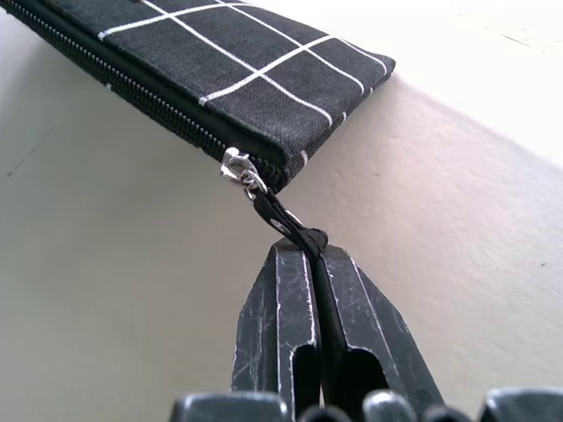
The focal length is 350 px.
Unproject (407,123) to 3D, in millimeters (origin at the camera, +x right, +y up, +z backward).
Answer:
(62, 41, -164)

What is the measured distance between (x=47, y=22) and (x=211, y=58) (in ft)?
0.192

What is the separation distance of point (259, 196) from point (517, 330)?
113mm

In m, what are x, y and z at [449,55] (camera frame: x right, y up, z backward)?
(0.088, 0.080, -0.177)

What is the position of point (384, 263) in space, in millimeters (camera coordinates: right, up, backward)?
(44, -21, -141)

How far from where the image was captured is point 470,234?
0.143 metres

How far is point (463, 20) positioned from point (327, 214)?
13.6 centimetres

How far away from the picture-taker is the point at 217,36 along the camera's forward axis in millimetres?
130

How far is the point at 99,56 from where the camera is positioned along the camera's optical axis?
4.24 inches

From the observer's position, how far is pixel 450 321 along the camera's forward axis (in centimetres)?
13.1

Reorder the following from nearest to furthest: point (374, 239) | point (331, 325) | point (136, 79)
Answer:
point (331, 325) < point (136, 79) < point (374, 239)

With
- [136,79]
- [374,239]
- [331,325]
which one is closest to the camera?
[331,325]

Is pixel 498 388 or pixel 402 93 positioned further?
pixel 402 93

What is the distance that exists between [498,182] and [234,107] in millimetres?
121

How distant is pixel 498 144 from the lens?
0.513 feet

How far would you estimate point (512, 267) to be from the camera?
0.137 metres

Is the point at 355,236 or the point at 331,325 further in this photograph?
the point at 355,236

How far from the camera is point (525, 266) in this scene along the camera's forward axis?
0.449 feet

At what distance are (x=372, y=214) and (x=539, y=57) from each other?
0.401ft

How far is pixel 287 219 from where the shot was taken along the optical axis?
8.6cm

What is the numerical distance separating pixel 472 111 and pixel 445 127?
0.017 metres

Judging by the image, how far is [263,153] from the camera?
92 millimetres

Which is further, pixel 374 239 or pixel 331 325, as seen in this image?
pixel 374 239
